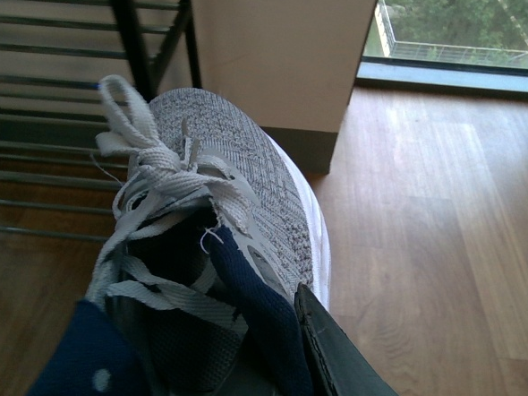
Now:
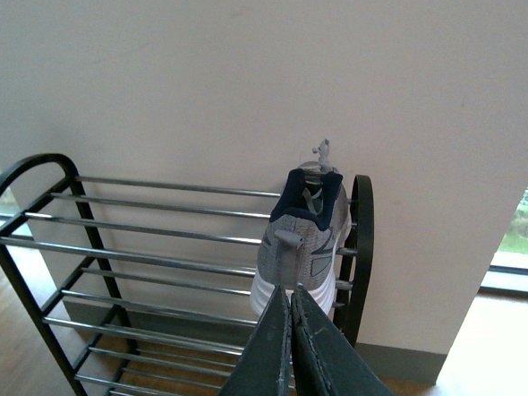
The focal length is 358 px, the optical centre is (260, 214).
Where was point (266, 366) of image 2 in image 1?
on the gripper
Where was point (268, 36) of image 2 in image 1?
out of view
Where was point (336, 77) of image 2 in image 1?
out of view
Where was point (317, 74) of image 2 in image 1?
out of view
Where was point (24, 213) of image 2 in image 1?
out of view
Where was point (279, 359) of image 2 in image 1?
on the gripper
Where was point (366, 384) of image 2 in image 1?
on the gripper
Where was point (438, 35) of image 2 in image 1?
out of view
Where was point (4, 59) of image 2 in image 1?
out of view
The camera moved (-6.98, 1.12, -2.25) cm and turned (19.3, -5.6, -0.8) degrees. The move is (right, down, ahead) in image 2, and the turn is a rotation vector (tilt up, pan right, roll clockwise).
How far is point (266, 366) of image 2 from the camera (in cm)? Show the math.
Same point in image 1: it moves with the camera, so can't triangulate
Depth ≈ 6.8 cm
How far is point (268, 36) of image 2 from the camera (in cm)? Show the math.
Same point in image 1: out of view, so can't triangulate
Depth ≈ 45.3 cm
